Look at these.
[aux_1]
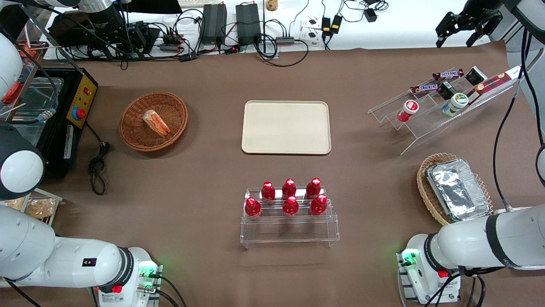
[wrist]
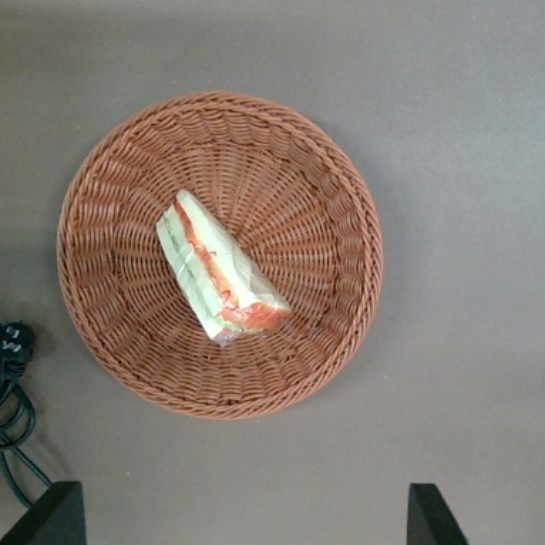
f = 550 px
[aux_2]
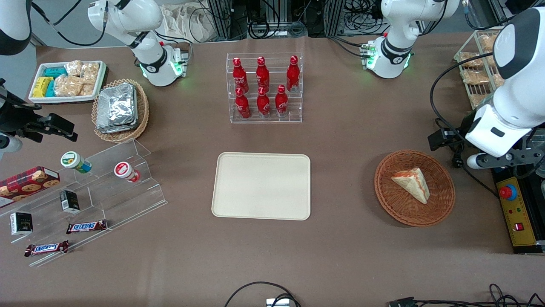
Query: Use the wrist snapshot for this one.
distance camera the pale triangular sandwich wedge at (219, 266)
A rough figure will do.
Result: That's 45 cm.
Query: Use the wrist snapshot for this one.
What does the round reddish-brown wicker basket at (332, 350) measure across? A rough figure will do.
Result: My estimate is 29 cm.
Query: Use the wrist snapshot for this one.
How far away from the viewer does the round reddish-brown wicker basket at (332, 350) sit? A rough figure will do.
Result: Approximately 51 cm.
